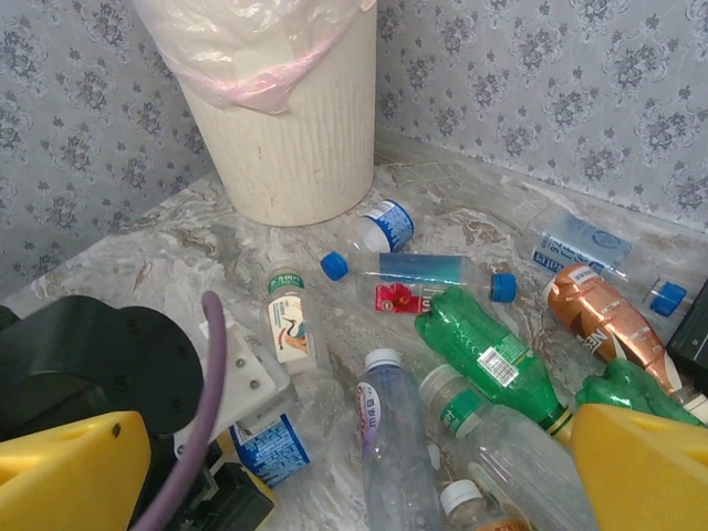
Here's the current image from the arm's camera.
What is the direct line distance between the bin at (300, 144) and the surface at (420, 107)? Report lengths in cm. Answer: around 30.1 cm
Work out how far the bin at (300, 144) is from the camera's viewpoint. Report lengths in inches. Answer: around 19.4 in
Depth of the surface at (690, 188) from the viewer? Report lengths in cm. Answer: around 52.7 cm
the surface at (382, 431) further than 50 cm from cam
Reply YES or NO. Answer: NO
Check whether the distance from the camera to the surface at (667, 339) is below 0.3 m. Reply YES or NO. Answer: NO
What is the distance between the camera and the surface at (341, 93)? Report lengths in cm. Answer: around 47.3 cm
